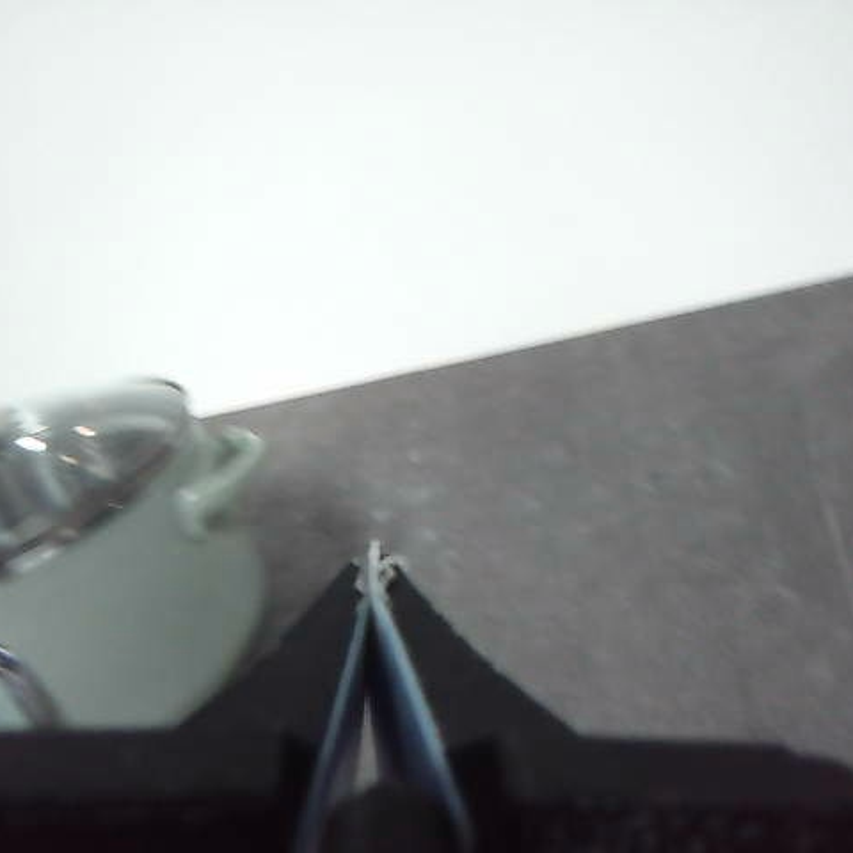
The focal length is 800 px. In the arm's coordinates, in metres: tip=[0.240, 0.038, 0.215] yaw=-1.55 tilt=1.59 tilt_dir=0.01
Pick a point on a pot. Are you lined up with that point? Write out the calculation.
Pot: pixel (64, 606)
Where the gripper would land if it went straight down: below the picture
Error right in the picture ~ -0.161 m
Error up in the picture ~ 0.185 m
Picture right, in the arm's axes = (cos(yaw), sin(yaw)) = (cos(-1.55), sin(-1.55)) = (0.021, -1.000)
Picture up, in the arm's axes = (-sin(yaw), cos(yaw)) = (1.000, 0.021)
Move = error right * picture right + error up * picture up = -0.161 * (0.021, -1.000) + 0.185 * (1.000, 0.021) = (0.182, 0.165) m
New position = tip + move = (0.240, 0.038) + (0.182, 0.165) = (0.422, 0.203) m
Length of the move = sqrt(0.182**2 + 0.165**2) = 0.246 m
Lined up (within 0.02 m)? 0.246 >= 0.02, so no
